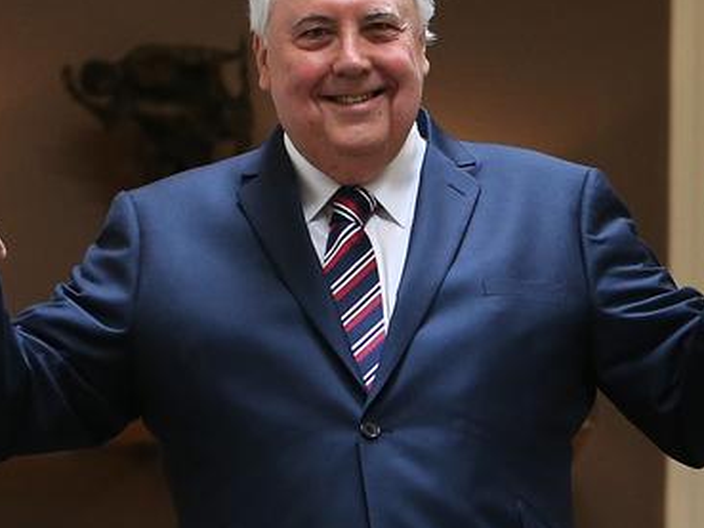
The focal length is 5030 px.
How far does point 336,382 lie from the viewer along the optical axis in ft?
14.8

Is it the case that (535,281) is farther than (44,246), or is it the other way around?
(44,246)

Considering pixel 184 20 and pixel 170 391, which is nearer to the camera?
pixel 170 391

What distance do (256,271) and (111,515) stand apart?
26.9 feet

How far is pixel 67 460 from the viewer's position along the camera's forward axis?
12.9 m

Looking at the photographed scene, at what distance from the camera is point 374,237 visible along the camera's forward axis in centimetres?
475

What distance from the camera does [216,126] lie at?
1298cm

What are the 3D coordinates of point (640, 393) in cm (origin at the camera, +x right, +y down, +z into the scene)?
(26, 12, 458)

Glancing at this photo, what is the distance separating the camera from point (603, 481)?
518 inches

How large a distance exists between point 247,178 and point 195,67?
26.4 ft

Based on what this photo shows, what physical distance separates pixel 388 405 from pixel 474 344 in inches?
4.0

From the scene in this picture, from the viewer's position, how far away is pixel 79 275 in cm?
484

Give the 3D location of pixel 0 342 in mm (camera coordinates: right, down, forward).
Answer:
(-310, 69, 4445)

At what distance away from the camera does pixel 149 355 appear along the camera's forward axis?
4644mm

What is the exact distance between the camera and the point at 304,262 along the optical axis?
466cm

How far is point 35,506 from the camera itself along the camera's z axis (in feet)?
42.1

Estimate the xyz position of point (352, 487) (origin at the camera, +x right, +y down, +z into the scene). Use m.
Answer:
(0.00, 0.20, 4.41)

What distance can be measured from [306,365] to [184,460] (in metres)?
0.15

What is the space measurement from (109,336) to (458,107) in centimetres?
884

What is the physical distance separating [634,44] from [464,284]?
29.8 ft

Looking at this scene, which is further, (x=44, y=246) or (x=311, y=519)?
(x=44, y=246)
